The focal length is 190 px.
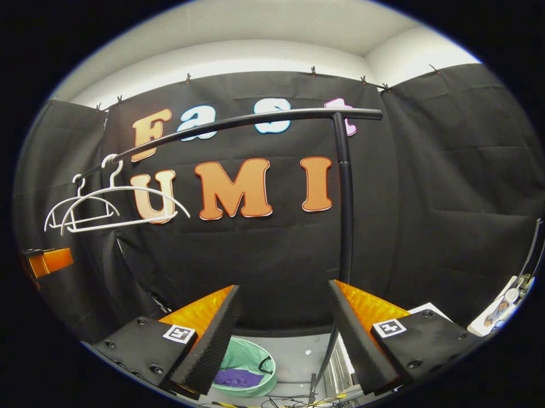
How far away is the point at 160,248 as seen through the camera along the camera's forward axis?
0.929 metres

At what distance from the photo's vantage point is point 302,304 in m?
1.015

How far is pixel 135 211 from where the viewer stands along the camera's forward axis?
2.901ft

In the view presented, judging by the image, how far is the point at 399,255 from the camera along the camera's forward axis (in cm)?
96.7

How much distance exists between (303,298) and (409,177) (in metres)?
1.142

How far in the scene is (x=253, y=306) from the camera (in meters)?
1.007

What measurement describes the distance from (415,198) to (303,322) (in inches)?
49.29

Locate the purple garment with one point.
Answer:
(238, 377)

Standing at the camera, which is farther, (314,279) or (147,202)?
(314,279)

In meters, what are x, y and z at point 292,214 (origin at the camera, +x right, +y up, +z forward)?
(0.106, -0.063, 0.950)

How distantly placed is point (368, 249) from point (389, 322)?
1104 millimetres

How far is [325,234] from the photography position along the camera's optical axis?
0.976 metres

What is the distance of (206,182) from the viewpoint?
89.5cm

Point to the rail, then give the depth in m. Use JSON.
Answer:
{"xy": [255, 120], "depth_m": 0.257}

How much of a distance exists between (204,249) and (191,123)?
2.673 feet

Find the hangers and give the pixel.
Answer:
(113, 209)

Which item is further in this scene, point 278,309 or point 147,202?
point 278,309

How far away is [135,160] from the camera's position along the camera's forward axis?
0.843 meters

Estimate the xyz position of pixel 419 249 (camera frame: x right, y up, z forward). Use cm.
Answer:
(104.4, -36.2, 93.6)
